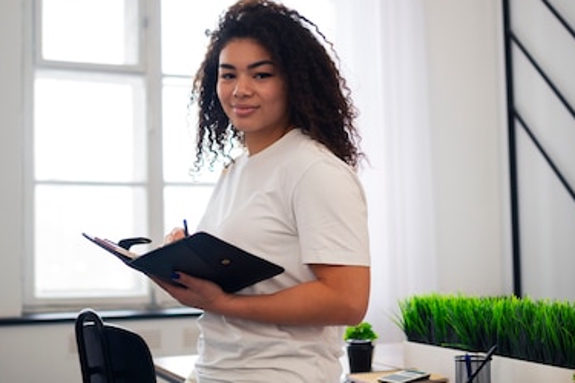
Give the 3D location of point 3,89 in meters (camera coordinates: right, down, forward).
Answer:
(-1.27, -0.46, 3.86)

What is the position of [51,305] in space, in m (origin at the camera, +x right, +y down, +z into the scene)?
(-1.10, 0.53, 3.98)

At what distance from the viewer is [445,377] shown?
6.89ft

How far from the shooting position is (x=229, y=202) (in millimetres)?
1746

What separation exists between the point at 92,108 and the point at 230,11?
2.52 meters

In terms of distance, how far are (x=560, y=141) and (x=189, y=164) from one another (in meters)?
1.88

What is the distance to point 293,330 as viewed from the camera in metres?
1.54

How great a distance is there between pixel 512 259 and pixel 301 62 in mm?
3209

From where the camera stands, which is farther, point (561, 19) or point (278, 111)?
point (561, 19)

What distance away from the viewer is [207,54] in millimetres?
1893

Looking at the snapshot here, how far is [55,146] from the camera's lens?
13.4 ft

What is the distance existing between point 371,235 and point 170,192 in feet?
3.39

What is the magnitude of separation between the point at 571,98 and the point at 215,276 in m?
3.13

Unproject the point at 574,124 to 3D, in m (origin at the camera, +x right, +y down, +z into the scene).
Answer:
(1.42, -0.33, 4.18)

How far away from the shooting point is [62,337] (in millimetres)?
3808

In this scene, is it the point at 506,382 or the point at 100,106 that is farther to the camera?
the point at 100,106

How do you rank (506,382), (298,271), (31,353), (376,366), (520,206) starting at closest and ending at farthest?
(298,271), (506,382), (376,366), (31,353), (520,206)

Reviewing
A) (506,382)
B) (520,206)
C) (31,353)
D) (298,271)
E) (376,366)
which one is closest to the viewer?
(298,271)

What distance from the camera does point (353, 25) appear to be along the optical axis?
171 inches

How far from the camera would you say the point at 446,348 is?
214 cm

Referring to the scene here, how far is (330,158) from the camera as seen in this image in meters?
1.59

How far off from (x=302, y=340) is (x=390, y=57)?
10.1ft

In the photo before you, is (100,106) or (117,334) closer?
(117,334)
